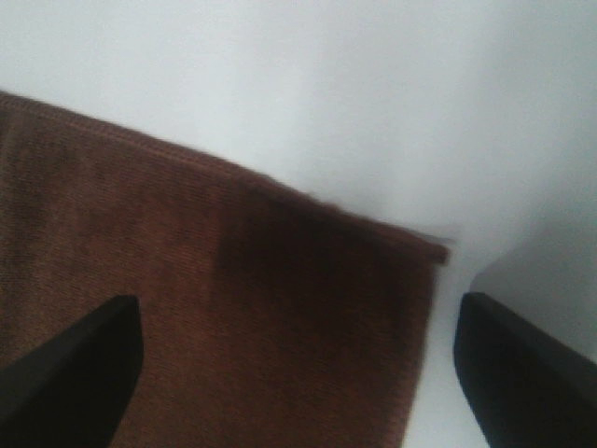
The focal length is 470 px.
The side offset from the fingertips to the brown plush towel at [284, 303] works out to 4 millimetres to the left.
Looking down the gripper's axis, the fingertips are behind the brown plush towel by 11 millimetres.
